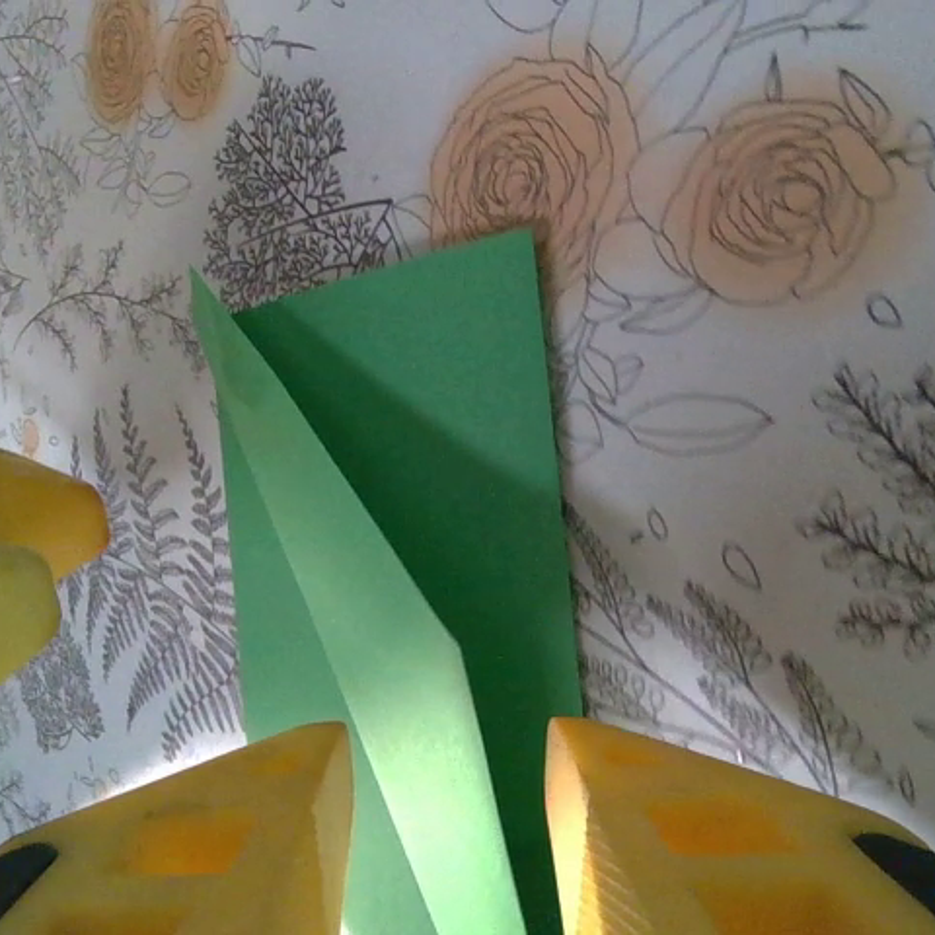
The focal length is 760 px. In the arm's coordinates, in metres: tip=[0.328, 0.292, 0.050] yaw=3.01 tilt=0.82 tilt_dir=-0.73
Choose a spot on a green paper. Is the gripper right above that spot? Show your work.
Green paper: at (402, 556)
Going straight down, the gripper lands at: (598, 686)
Offset right in the picture: about -0.036 m
Offset up in the picture: about 0.018 m
Picture right, in the arm's axes = (cos(yaw), sin(yaw)) = (cos(3.01), sin(3.01)) = (-0.991, 0.131)
Picture up, in the arm's axes = (-sin(yaw), cos(yaw)) = (-0.131, -0.991)
Move = offset right * picture right + offset up * picture up = -0.036 * (-0.991, 0.131) + 0.018 * (-0.131, -0.991) = (0.033, -0.023) m
Goal = tip + move = (0.328, 0.292) + (0.033, -0.023) = (0.361, 0.269) m
Length of the move = sqrt(0.033^2 + (-0.023)^2) = 0.040 m
Lined up (within 0.02 m)? 0.040 >= 0.02, so no
